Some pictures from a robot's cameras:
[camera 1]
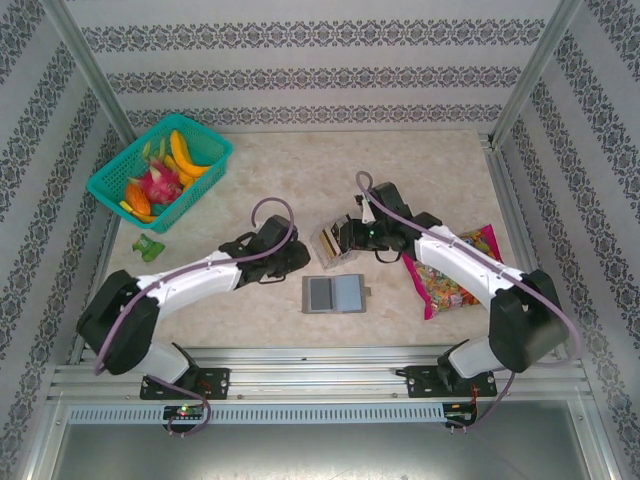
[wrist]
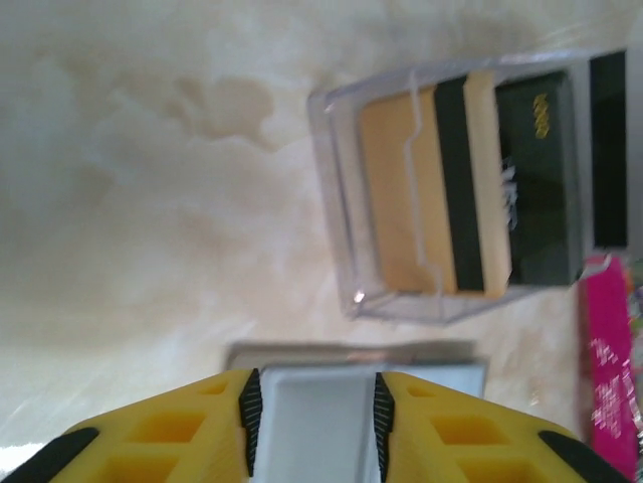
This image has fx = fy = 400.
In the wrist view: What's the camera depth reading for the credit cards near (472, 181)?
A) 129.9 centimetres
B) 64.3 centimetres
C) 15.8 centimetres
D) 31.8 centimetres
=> C
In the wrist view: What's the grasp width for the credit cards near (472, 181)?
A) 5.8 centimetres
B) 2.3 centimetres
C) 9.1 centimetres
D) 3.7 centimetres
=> A
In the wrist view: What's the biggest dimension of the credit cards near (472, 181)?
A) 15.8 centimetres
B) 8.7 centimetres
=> B
